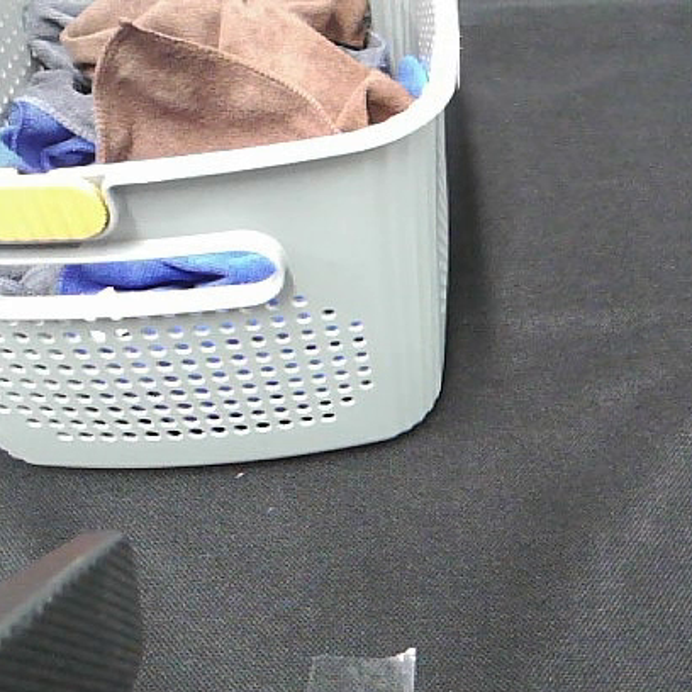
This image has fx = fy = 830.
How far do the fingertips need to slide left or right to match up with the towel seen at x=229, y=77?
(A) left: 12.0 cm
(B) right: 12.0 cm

(A) left: 12.0 cm

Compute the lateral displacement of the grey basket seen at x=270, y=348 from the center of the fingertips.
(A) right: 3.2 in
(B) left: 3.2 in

(B) left: 3.2 in

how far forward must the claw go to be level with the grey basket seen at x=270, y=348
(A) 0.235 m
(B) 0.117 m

(A) 0.235 m

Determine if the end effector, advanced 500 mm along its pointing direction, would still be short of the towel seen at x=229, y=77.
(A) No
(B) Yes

(A) No

